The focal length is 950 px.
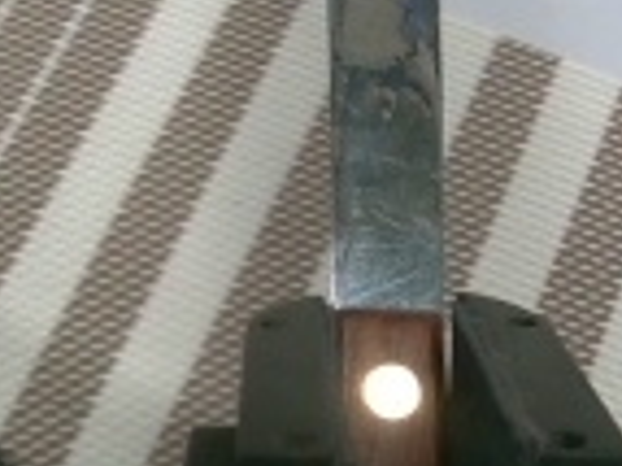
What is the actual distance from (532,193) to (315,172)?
3.6 centimetres

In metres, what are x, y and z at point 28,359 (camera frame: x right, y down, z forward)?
(-0.044, 0.020, 0.146)

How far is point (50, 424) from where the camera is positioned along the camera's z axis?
5.62 inches

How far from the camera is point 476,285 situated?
5.93 inches

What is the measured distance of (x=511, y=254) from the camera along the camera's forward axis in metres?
0.153

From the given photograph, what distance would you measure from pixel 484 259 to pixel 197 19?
6.5cm

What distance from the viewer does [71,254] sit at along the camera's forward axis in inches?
6.01

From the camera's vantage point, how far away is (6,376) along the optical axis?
14.5 centimetres

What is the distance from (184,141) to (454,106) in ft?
0.150

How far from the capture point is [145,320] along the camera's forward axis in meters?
0.149

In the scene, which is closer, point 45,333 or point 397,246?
point 397,246

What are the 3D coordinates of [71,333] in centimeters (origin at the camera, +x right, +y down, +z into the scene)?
(-3.8, 1.6, 14.8)

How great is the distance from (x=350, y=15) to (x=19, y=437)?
8.3cm

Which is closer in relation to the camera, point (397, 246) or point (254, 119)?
point (397, 246)

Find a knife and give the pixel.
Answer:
[384, 193]

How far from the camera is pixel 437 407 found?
87 mm

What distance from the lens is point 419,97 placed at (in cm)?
9.8
